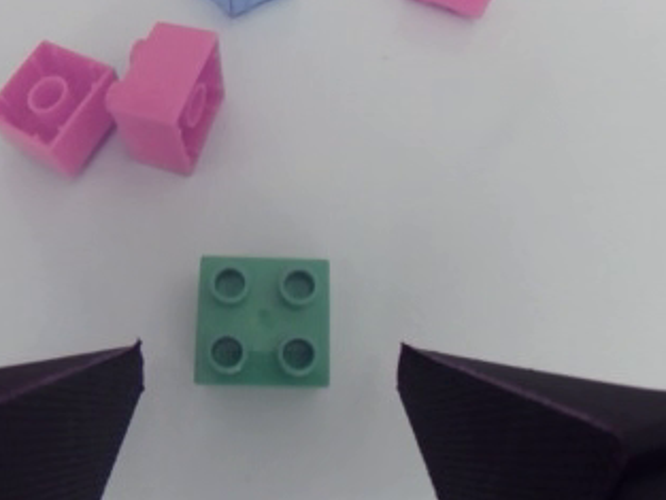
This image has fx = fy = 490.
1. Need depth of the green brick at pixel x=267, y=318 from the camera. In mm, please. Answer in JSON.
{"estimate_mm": 112}
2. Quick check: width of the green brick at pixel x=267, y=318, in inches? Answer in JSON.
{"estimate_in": 1.2}
